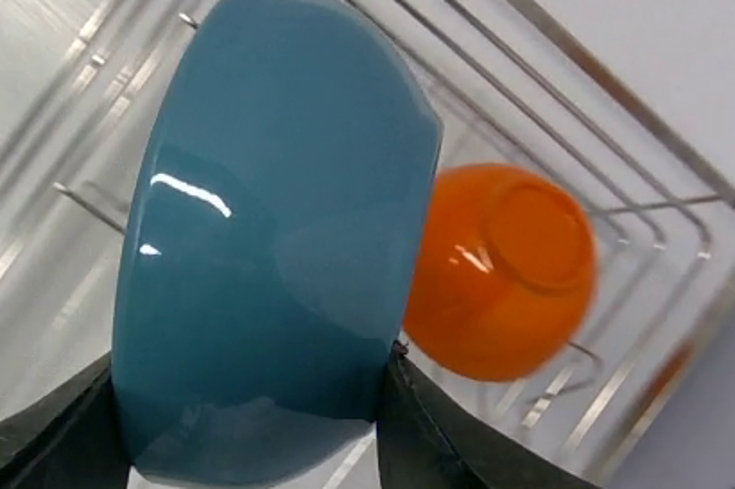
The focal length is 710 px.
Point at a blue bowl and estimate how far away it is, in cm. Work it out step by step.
Location: (271, 246)
Endpoints: (131, 211), (408, 275)
Span in pixels = sqrt((408 - 131)^2 + (275 - 211)^2) = 284 px
Actual span ≈ 5.0 cm
Distance from the camera = focal length * actual span / span in pixels = 710 * 5.0 / 284 = 12.5 cm
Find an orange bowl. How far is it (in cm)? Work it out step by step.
Location: (506, 264)
Endpoints: (481, 378), (529, 172)
Span in pixels = sqrt((529 - 481)^2 + (378 - 172)^2) = 212 px
Actual span ≈ 10.2 cm
Distance from the camera = focal length * actual span / span in pixels = 710 * 10.2 / 212 = 34.2 cm
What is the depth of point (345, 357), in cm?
12.4
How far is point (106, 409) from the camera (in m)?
0.122
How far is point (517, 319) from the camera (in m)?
0.323
